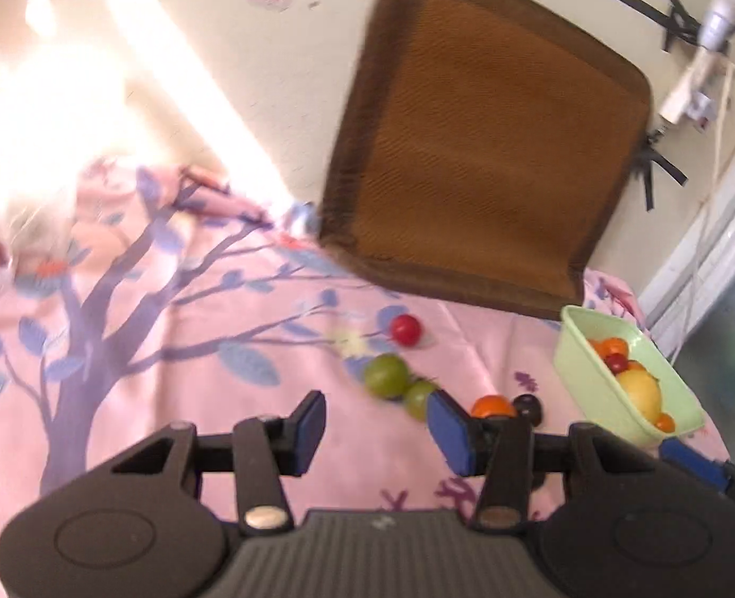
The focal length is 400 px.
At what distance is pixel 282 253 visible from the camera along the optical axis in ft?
1.159

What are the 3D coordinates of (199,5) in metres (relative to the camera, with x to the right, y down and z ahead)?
(-0.152, -0.261, 0.256)

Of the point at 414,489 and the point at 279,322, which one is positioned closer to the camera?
the point at 414,489

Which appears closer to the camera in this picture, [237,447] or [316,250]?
[237,447]

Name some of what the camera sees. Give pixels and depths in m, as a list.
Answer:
- red fruit (405, 329): 0.297 m
- pale green tub (575, 351): 0.333 m
- yellow lemon (639, 394): 0.285 m
- dark fruit (529, 405): 0.269 m
- brown cushion (485, 155): 0.394 m
- orange fruit (491, 405): 0.247 m

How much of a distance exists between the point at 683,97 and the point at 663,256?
13.61 inches

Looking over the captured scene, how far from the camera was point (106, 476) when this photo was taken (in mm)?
63

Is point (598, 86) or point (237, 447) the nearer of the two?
point (237, 447)

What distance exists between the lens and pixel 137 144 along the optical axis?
328 millimetres

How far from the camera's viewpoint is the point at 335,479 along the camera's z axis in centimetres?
19.3

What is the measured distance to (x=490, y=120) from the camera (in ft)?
1.214

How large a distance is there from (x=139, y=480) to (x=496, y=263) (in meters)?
0.461

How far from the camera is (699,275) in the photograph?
54.5cm

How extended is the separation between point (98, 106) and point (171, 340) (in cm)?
26.4

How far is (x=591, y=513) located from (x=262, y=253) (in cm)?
32.5

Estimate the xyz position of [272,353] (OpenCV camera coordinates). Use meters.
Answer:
(-0.061, 0.035, 0.246)

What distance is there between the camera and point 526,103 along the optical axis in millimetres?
359

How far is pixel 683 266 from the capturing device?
0.565 metres
